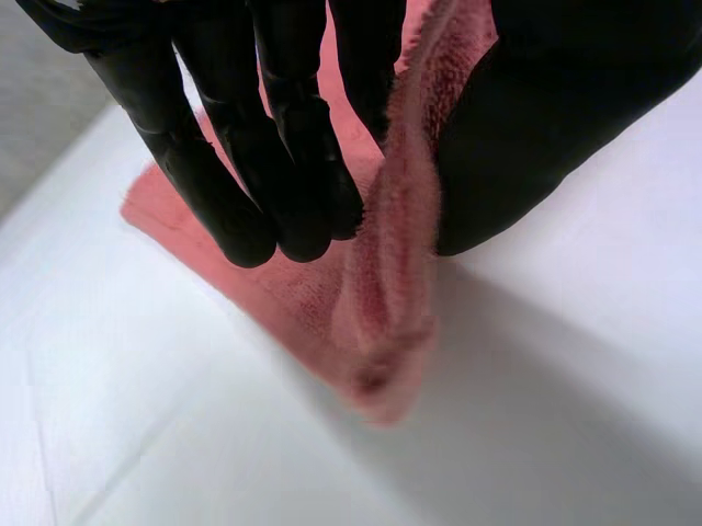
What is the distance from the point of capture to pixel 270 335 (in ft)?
0.696

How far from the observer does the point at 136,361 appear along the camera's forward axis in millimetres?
255

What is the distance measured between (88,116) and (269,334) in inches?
21.06

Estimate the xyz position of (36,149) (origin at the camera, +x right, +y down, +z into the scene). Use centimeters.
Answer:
(-41.5, -15.4, 56.1)

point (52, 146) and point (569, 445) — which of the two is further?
point (52, 146)

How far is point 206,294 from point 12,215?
0.476 m

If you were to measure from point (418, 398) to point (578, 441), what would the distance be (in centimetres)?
5.4

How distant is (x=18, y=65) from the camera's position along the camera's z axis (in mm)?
514

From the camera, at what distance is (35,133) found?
0.553m

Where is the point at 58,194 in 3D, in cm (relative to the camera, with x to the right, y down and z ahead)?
(-34.6, -8.5, 50.4)

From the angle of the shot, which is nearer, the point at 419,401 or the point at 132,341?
the point at 419,401

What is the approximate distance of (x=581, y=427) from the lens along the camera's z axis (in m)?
0.130

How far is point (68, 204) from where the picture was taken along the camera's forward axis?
46.8 centimetres

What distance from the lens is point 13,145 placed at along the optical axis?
0.546 meters

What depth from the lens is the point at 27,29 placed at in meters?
0.505

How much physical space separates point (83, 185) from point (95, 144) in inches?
3.31
